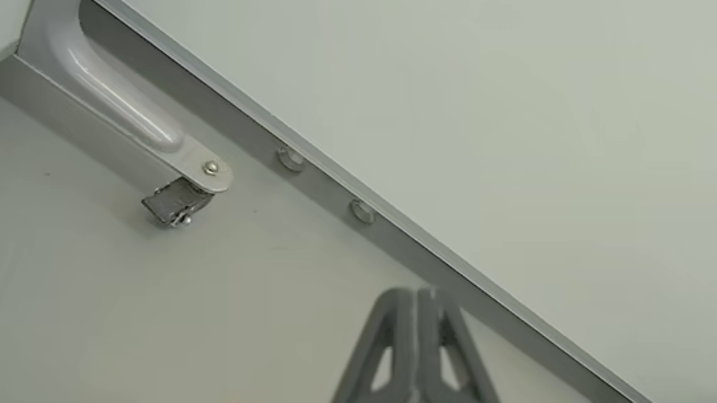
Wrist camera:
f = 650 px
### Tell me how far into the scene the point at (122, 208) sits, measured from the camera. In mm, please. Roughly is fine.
The camera is 632 millimetres from the point at (122, 208).

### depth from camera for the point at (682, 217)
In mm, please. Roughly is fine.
Estimated at 667 millimetres.

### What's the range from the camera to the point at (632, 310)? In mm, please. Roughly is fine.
That's 755 millimetres.

